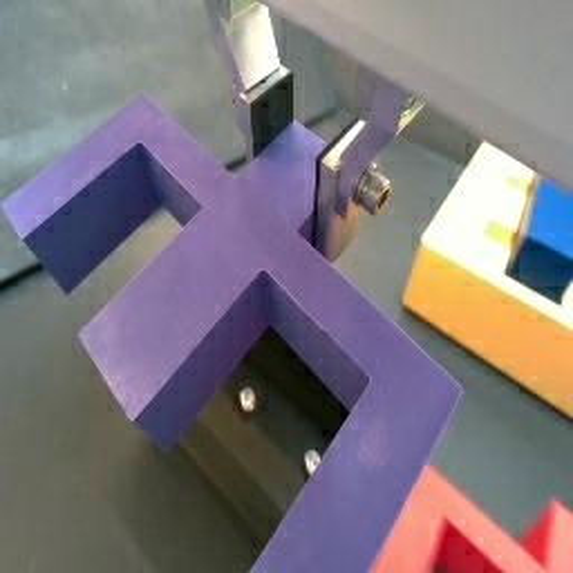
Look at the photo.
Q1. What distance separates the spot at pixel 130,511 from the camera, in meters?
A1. Close to 0.185 m.

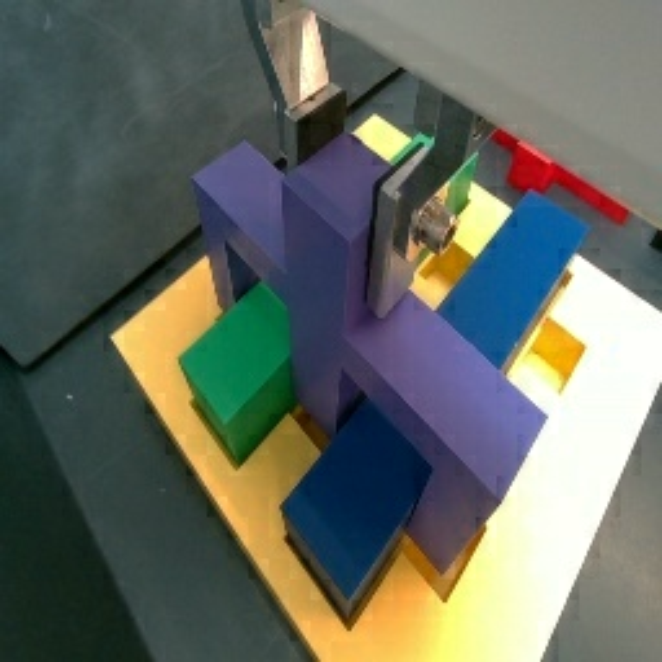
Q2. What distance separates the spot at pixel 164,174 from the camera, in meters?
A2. Close to 0.318 m.

